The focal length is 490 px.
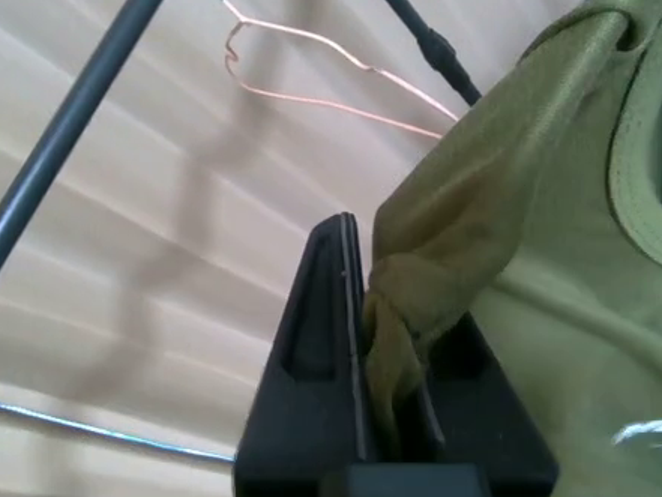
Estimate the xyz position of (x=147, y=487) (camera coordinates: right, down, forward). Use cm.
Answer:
(-27.1, 35.1, 71.1)

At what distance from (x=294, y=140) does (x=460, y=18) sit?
460 mm

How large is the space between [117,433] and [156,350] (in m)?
0.125

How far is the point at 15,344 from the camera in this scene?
0.578 metres

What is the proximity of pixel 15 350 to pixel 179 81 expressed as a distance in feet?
1.335

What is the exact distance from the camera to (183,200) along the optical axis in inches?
27.23

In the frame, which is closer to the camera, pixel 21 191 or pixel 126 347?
pixel 21 191

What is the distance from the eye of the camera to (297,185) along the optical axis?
0.843 m

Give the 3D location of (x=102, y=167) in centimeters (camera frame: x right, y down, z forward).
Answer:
(-29.4, -10.5, 62.3)

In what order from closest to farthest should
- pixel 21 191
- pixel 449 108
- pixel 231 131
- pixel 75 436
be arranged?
1. pixel 21 191
2. pixel 75 436
3. pixel 231 131
4. pixel 449 108

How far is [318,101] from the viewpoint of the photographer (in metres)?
0.786

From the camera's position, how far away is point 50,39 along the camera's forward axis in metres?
0.552

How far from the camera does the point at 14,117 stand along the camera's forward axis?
0.547 meters

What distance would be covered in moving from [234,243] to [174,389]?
23.7 cm

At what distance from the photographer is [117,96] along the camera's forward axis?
606 millimetres

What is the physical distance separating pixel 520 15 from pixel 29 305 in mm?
1145

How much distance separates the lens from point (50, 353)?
0.606 metres

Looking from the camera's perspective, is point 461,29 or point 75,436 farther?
point 461,29

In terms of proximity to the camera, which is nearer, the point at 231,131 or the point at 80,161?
the point at 80,161

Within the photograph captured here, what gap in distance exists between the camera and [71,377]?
1.993 ft

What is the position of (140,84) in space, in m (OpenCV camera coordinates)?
(-0.250, -0.214, 0.634)

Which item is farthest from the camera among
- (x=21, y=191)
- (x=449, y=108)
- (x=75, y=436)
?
(x=449, y=108)

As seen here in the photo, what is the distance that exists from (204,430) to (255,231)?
12.13 inches
